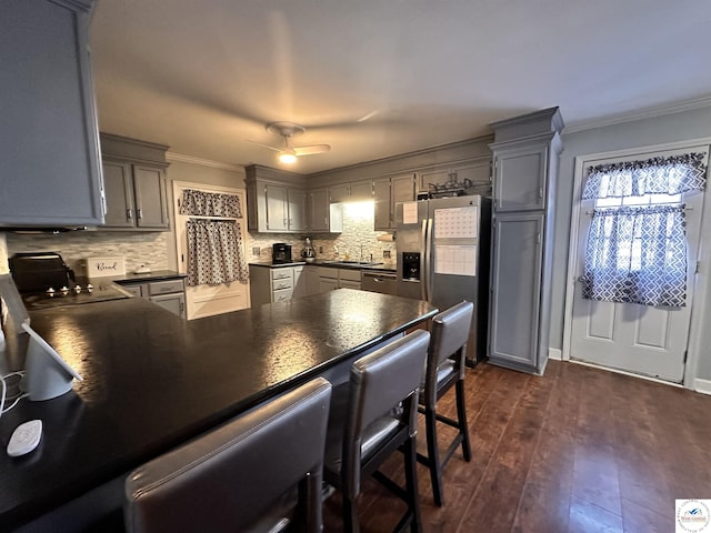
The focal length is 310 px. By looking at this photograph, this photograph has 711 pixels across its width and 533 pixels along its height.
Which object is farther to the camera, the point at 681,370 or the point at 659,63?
the point at 681,370

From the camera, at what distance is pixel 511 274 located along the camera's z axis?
2.93 meters

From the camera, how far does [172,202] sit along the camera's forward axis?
12.9 feet

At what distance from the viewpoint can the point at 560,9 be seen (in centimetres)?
146

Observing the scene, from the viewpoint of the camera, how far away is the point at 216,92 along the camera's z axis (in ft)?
7.34

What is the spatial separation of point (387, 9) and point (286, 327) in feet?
5.16

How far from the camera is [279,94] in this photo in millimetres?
2270

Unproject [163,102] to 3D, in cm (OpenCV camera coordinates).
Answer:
(-149, -128, 240)

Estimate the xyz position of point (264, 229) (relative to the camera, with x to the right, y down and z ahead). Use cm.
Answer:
(-135, -55, 458)

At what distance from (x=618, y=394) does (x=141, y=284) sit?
14.8 feet

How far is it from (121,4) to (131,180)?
2416 mm

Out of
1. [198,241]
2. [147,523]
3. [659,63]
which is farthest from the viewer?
[198,241]

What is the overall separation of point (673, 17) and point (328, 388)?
2365 millimetres

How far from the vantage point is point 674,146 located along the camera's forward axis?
2.56m

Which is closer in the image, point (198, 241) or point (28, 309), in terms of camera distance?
point (28, 309)

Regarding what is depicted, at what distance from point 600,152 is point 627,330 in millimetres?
1684

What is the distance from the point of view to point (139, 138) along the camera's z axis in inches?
128

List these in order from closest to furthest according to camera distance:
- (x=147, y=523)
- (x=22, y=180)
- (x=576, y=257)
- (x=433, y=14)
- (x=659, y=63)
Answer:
(x=147, y=523) → (x=22, y=180) → (x=433, y=14) → (x=659, y=63) → (x=576, y=257)

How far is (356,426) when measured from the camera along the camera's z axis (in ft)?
3.02

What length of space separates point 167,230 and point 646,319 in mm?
5092

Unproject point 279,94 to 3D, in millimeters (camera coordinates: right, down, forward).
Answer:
(-561, -1266, 2270)

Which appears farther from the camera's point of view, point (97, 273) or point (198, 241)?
point (198, 241)

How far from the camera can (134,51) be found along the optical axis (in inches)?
68.9
